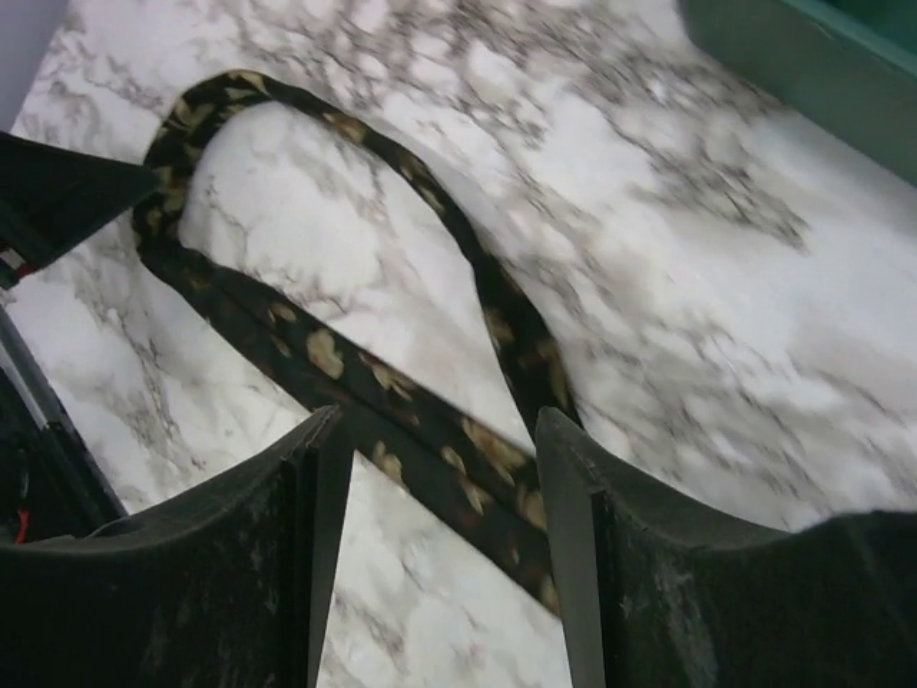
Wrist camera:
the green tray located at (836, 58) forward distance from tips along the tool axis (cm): 8
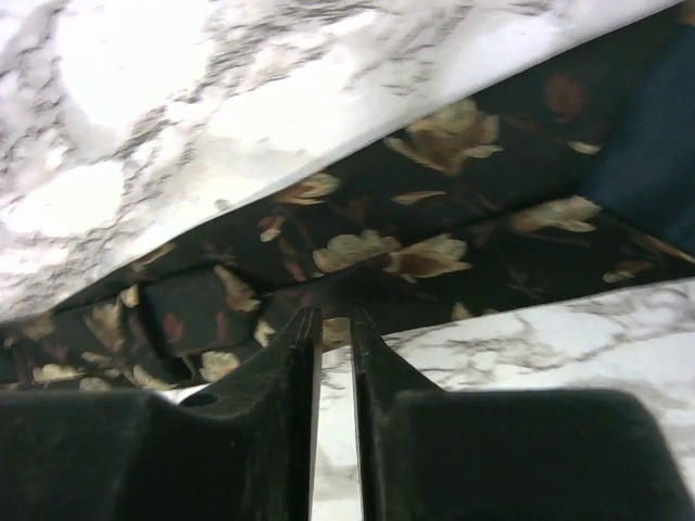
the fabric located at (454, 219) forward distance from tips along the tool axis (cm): 2
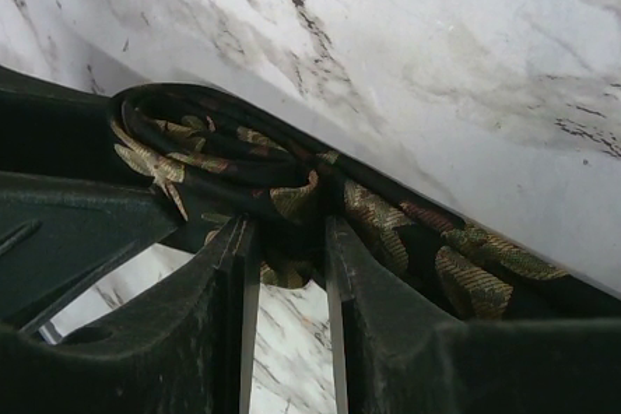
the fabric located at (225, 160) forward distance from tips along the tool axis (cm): 1
